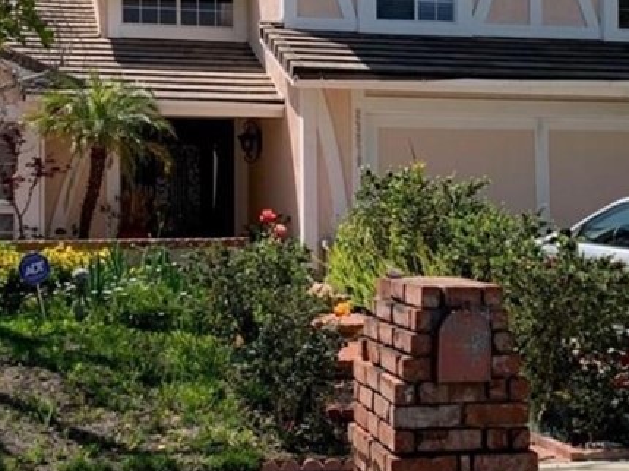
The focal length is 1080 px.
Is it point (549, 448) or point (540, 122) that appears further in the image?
point (540, 122)

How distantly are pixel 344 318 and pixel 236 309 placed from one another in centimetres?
160

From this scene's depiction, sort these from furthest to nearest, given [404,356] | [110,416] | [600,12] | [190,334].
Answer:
[600,12] > [190,334] > [110,416] > [404,356]

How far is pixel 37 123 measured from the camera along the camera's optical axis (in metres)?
14.1

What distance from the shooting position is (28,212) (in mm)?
15303

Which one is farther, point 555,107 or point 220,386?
point 555,107

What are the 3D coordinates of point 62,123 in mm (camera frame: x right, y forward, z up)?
(-3207, 13759, 1430)

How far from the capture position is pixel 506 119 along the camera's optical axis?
15027 mm

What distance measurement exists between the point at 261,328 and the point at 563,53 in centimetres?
916

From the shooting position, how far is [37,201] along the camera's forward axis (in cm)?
1539

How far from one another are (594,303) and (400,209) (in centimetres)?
262

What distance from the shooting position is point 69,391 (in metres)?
7.37

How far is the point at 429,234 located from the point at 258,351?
2.34 meters

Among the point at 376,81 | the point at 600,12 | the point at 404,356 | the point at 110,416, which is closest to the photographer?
the point at 404,356

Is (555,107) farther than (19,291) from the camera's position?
Yes

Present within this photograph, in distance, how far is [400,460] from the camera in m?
4.17

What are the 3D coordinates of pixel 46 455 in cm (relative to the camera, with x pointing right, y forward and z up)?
(-159, 652, -130)

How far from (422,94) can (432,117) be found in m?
0.55

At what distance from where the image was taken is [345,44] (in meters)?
14.4

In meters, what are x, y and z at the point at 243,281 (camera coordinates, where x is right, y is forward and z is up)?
(-0.54, 8.25, -0.35)

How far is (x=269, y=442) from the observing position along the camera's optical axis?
6.93m

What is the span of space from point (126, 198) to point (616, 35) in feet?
25.5

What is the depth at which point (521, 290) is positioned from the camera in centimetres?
741
